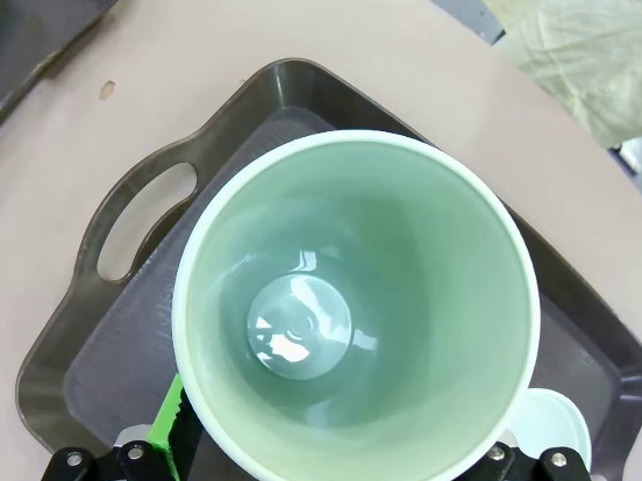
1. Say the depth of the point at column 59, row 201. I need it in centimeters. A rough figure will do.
24
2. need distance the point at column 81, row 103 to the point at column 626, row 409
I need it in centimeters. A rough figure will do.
48
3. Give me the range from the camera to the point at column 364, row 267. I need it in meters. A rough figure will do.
0.17
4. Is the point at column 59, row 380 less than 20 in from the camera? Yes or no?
yes
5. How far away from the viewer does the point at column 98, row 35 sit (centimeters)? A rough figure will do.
27
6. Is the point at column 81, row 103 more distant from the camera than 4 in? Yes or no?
yes
